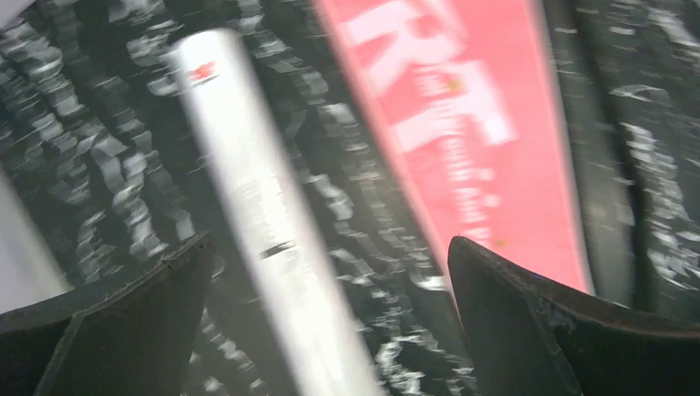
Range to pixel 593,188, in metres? 0.365
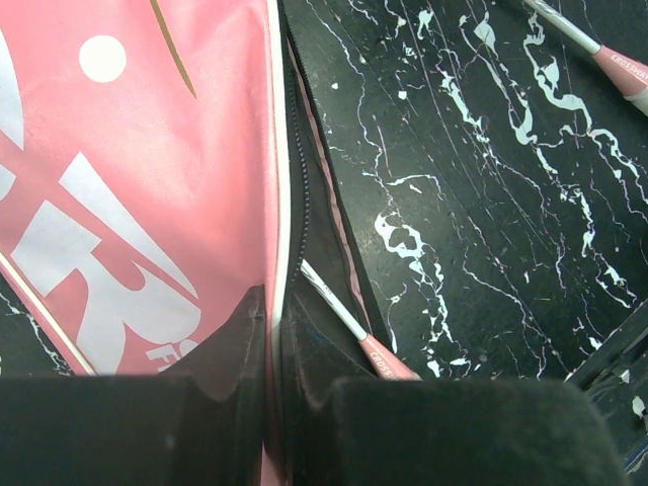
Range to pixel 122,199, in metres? 0.239
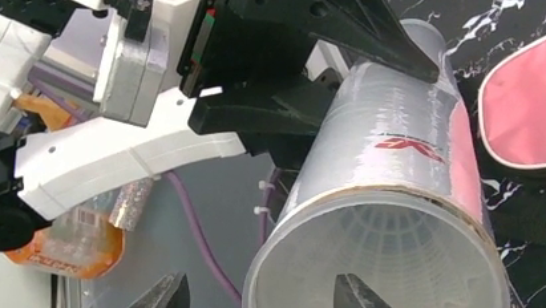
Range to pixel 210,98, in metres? 0.326
